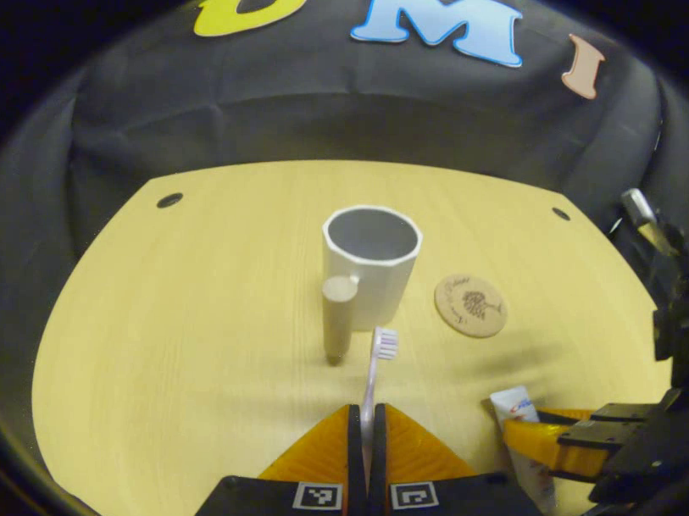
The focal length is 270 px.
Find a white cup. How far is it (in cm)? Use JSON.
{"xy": [371, 235], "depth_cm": 26.3}
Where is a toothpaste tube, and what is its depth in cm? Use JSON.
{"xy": [511, 401], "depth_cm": 20.2}
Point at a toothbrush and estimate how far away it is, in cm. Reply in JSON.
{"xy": [386, 339], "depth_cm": 17.3}
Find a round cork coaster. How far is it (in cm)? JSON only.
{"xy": [473, 309], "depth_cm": 29.7}
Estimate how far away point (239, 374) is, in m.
0.230
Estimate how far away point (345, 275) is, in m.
0.216
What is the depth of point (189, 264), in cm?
31.1
